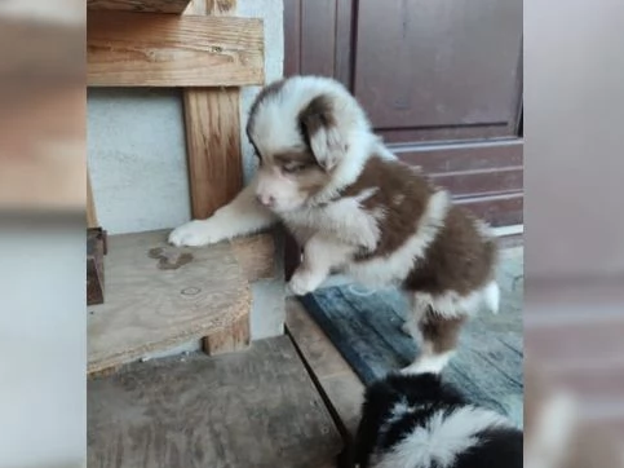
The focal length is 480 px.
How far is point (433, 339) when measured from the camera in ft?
2.29

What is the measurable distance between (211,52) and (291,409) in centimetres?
42

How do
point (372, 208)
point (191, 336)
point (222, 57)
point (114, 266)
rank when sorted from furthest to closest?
point (372, 208), point (222, 57), point (114, 266), point (191, 336)

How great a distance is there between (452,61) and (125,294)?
0.61m

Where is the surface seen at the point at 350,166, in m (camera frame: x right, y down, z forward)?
(0.05, -0.09, 0.66)

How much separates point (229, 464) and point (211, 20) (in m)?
0.47

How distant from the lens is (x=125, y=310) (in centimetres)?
40

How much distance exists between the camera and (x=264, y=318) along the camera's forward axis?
0.74 metres

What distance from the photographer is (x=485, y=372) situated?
634 millimetres

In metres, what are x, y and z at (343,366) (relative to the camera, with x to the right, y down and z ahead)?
(0.04, 0.19, 0.68)

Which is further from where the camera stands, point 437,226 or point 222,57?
point 437,226

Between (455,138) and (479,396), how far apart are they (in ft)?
1.59

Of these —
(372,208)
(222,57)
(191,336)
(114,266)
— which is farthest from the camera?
(372,208)

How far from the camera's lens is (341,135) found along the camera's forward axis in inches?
24.3

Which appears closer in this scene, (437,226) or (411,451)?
(411,451)

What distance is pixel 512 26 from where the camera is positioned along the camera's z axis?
1.66 ft

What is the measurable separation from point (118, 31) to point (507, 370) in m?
0.56

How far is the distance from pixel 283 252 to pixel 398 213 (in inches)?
7.4

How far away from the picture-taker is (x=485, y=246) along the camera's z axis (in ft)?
2.32

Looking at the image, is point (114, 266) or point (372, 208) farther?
point (372, 208)

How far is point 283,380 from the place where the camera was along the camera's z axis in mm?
624

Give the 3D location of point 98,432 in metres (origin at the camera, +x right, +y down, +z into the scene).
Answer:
(-0.16, 0.15, 0.35)

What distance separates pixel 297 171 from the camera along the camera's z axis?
0.64 meters
